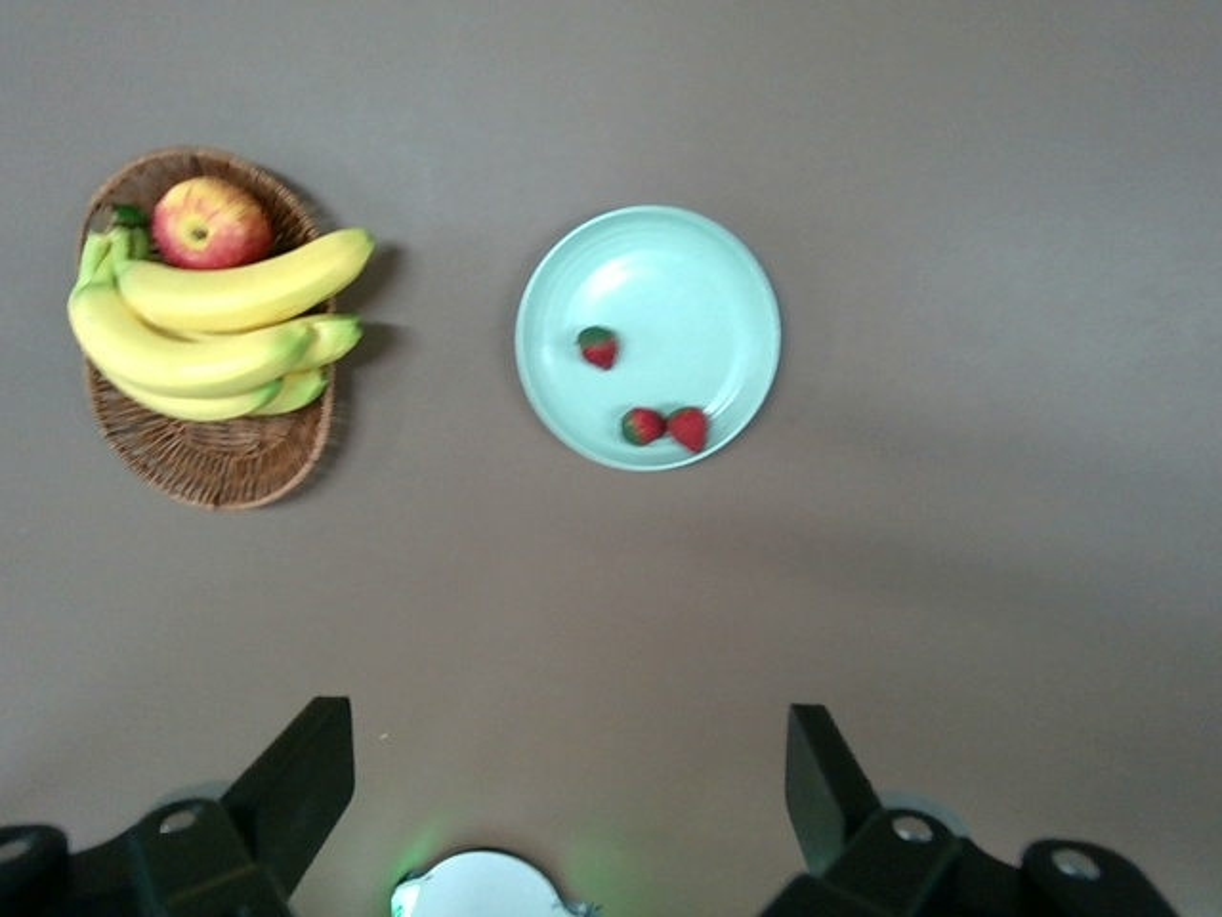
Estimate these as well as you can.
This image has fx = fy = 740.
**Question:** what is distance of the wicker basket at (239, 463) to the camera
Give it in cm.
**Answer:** 62.3

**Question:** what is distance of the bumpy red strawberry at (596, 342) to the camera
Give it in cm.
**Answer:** 55.8

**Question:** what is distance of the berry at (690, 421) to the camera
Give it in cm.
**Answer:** 57.0

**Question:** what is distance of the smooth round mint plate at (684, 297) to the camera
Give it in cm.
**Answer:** 57.1

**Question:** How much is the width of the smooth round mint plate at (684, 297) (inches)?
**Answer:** 7.9

